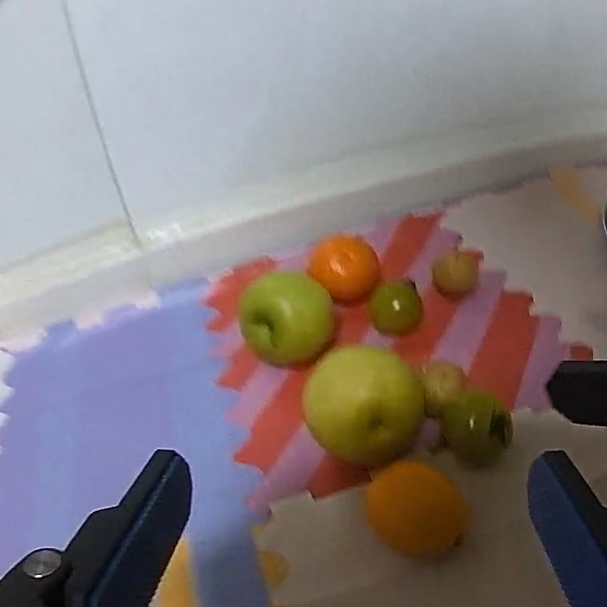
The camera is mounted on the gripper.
**Question:** To fix the centring error on the orange at [418, 510], should the camera be rotated left or right? Return JSON.
**Answer:** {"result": "right"}

**Question:** If the orange at [418, 510] were pushed sideways toward the image's nearest edge, would it go right or left? Return JSON.
**Answer:** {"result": "right"}

